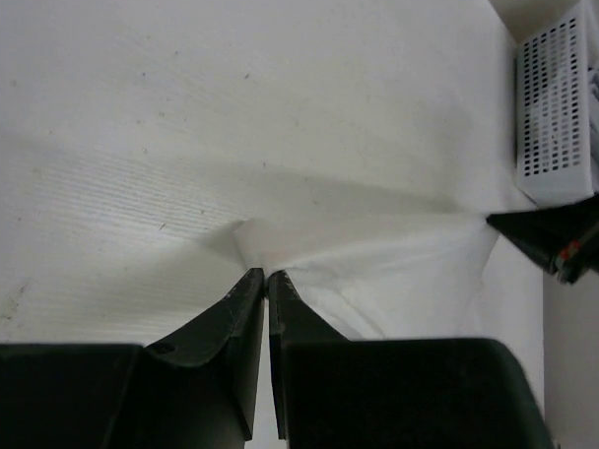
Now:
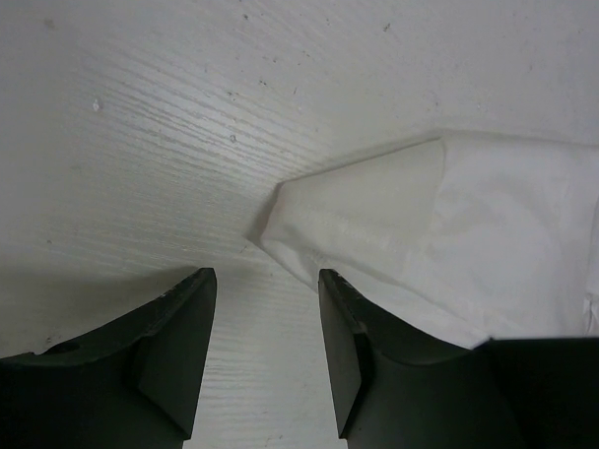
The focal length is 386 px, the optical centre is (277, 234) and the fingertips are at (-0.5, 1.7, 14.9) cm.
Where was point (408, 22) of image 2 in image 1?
[262, 73]
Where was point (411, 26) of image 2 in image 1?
[265, 74]
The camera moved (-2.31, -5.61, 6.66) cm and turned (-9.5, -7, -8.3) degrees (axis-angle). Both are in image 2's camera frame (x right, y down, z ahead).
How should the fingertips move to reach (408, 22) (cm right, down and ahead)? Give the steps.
Same point in image 1: (262, 73)
Lens distortion: small
Without the rotation = (262, 73) rotated by (9.5, 7, 8.3) degrees = (341, -7)
Parallax in x = 341 - 408 = -67 px
Pixels from centre = 341 - 277 = 64 px
Depth = (focal length * move right - pixels from centre * move ahead) / parallax = (386 * (-2.31) - 64 * 6.66) / (-67) = (-891.66 - 426.24) / (-67) = -1317.9 / (-67) = 19.7 cm
Right of the camera ~ 6.8 cm
Down from the camera ~ -11.0 cm
Offset = (right, down, depth) - fingertips = (6.8, -11.0, 19.7) - (-0.5, 1.7, 14.9) = (7.3, -12.7, 4.8) cm
Would the fingertips close on that exact spot? no
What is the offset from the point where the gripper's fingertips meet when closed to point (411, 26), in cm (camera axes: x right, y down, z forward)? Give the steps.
Same point in image 1: (265, 74)
Lens distortion: small
Without the rotation = (265, 74) rotated by (9.5, 7, 8.3) degrees = (344, -5)
Parallax in x = 344 - 411 = -67 px
Pixels from centre = 344 - 277 = 67 px
Depth = (focal length * move right - pixels from centre * move ahead) / parallax = (386 * (-2.31) - 67 * 6.66) / (-67) = (-891.66 - 446.22) / (-67) = -1337.88 / (-67) = 20.0 cm
Right of the camera ~ 7.0 cm
Down from the camera ~ -11.0 cm
Offset = (right, down, depth) - fingertips = (7.0, -11.0, 20.0) - (-0.5, 1.7, 14.9) = (7.5, -12.7, 5.1) cm
Would the fingertips close on that exact spot? no
